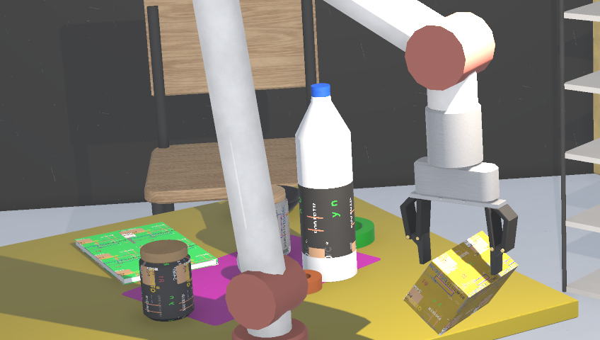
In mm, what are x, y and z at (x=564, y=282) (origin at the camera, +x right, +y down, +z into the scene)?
(690, 293, 4156)

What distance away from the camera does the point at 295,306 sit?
2259 millimetres

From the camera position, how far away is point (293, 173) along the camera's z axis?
371.4cm

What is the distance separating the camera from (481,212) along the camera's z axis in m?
4.849

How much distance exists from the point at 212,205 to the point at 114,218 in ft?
6.807

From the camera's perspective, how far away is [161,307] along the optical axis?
7.864ft

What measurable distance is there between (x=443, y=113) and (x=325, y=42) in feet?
10.050

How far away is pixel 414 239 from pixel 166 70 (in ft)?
6.414

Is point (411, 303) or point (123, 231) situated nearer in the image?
point (411, 303)

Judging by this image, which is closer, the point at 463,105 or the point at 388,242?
the point at 463,105

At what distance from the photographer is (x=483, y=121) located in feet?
16.803

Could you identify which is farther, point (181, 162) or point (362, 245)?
point (181, 162)

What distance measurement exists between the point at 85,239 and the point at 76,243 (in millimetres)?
16

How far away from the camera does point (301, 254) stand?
267.3cm

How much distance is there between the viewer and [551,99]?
511.0cm

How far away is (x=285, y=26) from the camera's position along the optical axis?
12.927 feet

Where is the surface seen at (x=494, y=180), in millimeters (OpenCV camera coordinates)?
(245, 13, 2006)
